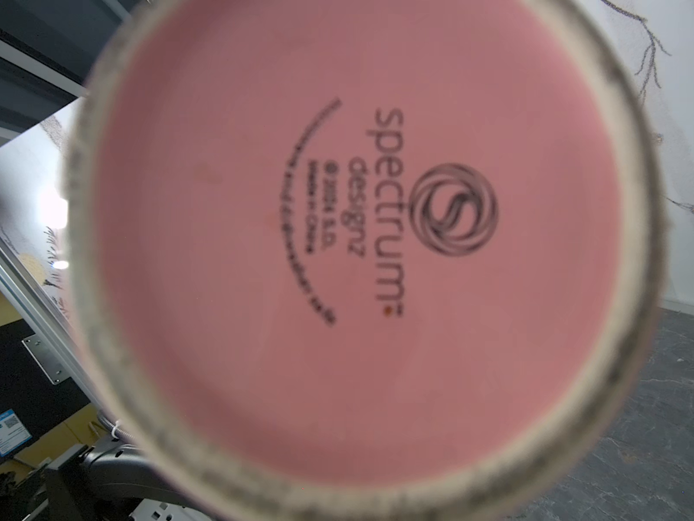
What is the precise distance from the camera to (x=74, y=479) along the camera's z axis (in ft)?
1.037

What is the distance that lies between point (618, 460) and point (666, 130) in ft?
1.496

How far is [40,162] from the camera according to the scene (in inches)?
24.32

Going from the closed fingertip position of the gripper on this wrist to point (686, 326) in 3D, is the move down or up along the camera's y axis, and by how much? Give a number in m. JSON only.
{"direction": "down", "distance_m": 0.060}

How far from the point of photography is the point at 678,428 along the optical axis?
0.364 metres

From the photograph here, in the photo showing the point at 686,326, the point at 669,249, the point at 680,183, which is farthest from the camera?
the point at 669,249

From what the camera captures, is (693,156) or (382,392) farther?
(693,156)

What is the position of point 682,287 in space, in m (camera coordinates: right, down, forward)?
(0.633, 0.048, 0.503)

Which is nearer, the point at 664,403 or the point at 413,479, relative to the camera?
the point at 413,479

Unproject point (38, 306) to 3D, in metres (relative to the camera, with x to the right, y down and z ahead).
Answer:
(-0.597, 0.083, 0.631)

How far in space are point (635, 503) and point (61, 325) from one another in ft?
3.226

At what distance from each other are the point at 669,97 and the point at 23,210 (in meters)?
1.125

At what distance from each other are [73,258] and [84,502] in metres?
0.381

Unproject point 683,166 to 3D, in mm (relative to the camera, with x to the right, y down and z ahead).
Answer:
(518, -135, 404)

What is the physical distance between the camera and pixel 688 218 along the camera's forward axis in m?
0.436

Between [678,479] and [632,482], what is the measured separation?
46 mm

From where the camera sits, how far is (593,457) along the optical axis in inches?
15.86

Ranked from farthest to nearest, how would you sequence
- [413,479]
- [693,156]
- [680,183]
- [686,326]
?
[686,326] → [680,183] → [693,156] → [413,479]

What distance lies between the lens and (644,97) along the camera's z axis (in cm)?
40.2

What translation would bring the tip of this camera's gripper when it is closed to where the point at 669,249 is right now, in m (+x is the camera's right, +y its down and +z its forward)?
(0.584, -0.066, 0.392)

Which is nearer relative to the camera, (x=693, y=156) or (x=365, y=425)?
(x=365, y=425)

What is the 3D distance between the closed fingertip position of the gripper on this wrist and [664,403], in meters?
0.563

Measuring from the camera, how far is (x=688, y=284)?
49.0 cm

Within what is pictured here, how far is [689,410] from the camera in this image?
1.212ft

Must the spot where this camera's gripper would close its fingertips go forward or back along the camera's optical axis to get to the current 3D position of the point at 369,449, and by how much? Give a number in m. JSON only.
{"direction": "back", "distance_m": 0.038}

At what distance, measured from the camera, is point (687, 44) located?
1.086 ft

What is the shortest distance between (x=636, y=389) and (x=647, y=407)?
33mm
